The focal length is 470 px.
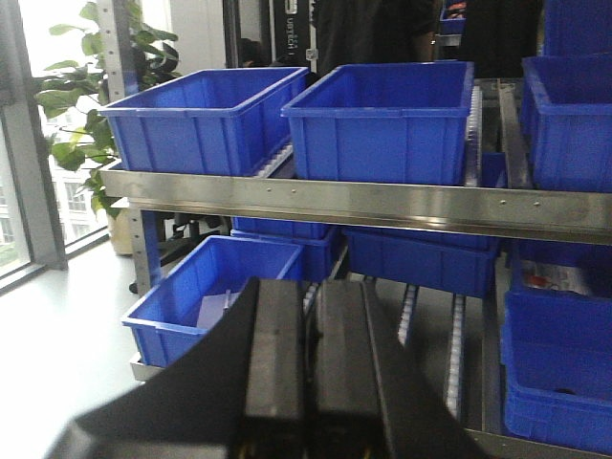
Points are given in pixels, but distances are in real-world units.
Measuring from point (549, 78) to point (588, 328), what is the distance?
26.84 inches

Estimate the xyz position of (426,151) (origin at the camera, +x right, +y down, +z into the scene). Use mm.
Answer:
(246, -109, 889)

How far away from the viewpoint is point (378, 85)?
1.30 metres

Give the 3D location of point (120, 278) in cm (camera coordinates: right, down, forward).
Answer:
(-75.8, 29.7, 205.4)

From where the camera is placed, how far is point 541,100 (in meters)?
0.83

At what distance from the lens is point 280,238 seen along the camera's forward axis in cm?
150.8

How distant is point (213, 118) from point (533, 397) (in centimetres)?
80.1

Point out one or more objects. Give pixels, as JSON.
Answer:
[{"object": "window", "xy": [76, 191]}]

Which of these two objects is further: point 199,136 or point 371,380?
point 199,136

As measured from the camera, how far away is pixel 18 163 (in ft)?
7.53

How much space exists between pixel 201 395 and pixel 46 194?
260.7cm

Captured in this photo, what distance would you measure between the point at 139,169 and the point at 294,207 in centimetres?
39.7

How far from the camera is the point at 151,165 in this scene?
1109mm

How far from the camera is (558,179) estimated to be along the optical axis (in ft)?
2.81

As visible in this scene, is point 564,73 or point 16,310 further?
point 16,310

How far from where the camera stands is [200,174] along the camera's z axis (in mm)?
1076

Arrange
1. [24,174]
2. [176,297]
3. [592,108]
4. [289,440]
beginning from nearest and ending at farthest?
[289,440] → [592,108] → [176,297] → [24,174]

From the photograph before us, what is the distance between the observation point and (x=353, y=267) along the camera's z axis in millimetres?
1587
